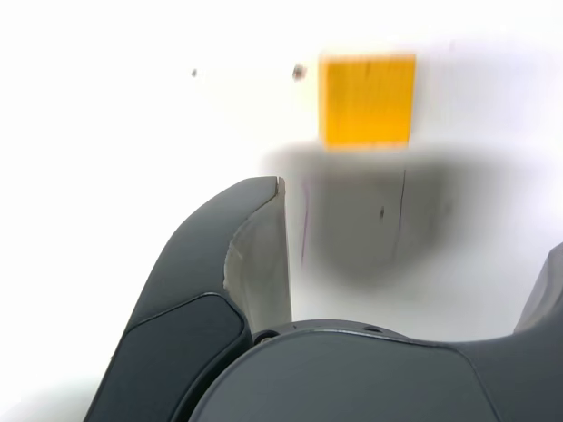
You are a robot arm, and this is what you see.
Prompt: What distance is there between the surface at (557, 214) and the surface at (453, 171)? Round it.
Response: 3 inches

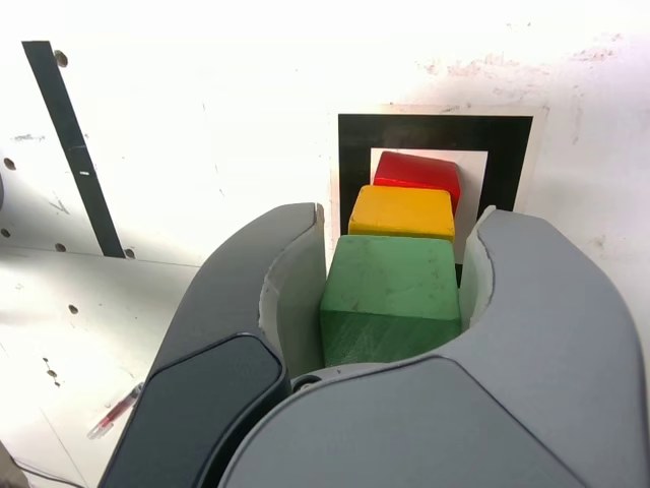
Prompt: What distance is there between the surface at (138, 176) and the surface at (587, 25)? Round it.
Response: 10 inches

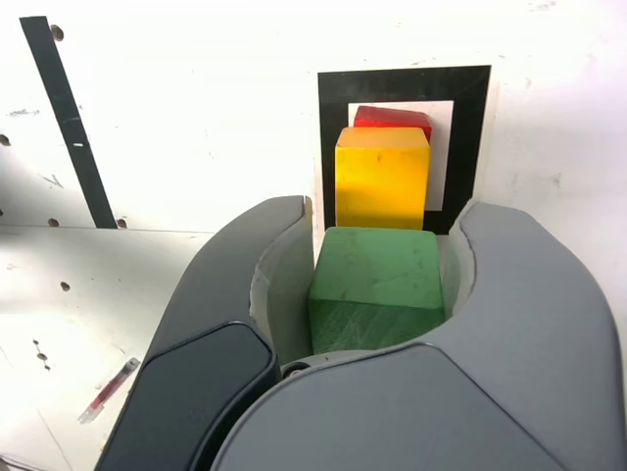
Prompt: What distance is there between the surface at (553, 55) and the surface at (230, 77)? Round it.
Response: 7 inches

